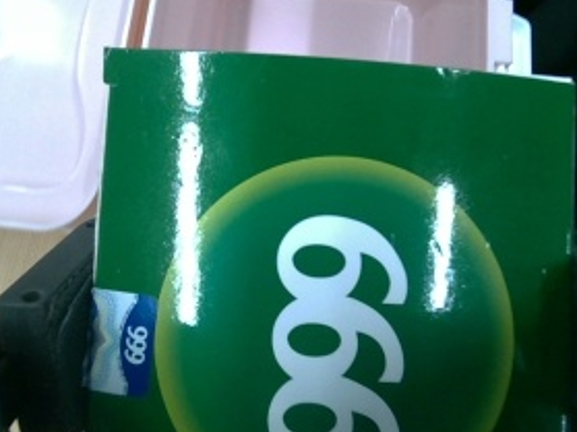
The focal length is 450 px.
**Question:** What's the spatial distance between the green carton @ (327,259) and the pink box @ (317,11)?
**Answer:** The distance is about 30.7 cm.

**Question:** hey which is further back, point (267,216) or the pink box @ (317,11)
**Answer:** That would be the pink box @ (317,11).

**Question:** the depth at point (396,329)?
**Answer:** Roughly 7.2 cm from the viewpoint.

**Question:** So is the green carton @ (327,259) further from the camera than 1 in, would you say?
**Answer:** yes

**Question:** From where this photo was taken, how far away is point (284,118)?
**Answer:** Roughly 7.3 cm.

